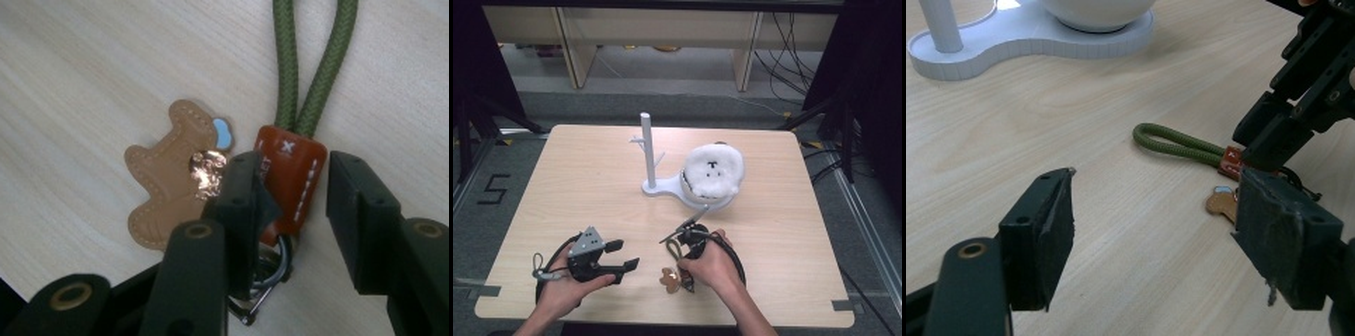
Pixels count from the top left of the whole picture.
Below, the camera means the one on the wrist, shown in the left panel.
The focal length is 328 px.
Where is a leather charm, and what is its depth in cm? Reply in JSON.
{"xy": [172, 174], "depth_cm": 12.3}
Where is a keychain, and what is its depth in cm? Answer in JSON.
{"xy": [288, 174], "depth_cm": 9.9}
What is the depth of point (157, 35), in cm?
12.2
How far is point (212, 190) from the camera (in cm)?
11.9
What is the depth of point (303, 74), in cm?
11.6
